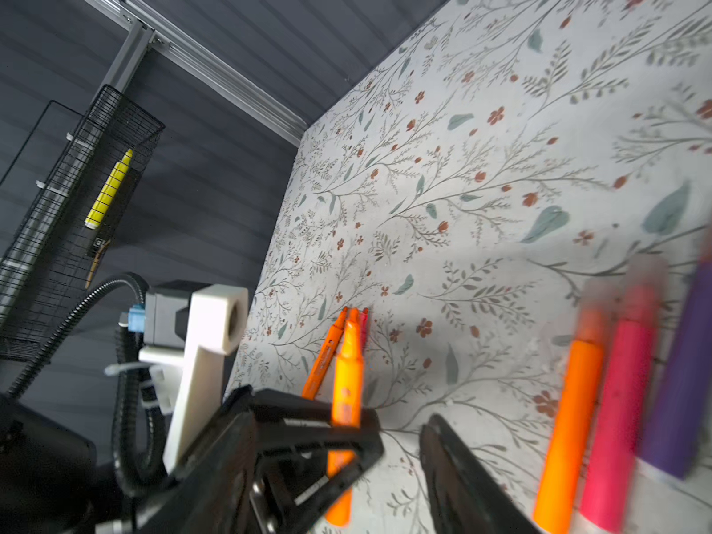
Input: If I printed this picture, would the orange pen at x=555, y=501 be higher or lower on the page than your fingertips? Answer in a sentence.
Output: The orange pen at x=555, y=501 is lower in the picture.
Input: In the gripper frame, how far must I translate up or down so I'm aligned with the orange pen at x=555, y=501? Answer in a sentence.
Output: In the gripper's own frame, the vertical correction needed to align with the orange pen at x=555, y=501 is 8.3 centimetres down.
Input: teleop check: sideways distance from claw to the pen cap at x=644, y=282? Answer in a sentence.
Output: The side offset from the fingertips to the pen cap at x=644, y=282 works out to 16.2 centimetres to the right.
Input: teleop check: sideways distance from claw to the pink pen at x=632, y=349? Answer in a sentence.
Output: The side offset from the fingertips to the pink pen at x=632, y=349 works out to 14.8 centimetres to the right.
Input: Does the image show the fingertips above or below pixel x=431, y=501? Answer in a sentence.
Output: The fingertips appear above pixel x=431, y=501 in the image.
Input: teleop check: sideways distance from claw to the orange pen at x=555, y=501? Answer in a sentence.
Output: The side offset from the fingertips to the orange pen at x=555, y=501 works out to 11.2 centimetres to the right.
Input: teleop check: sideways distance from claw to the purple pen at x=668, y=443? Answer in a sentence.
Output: The side offset from the fingertips to the purple pen at x=668, y=443 works out to 14.5 centimetres to the right.
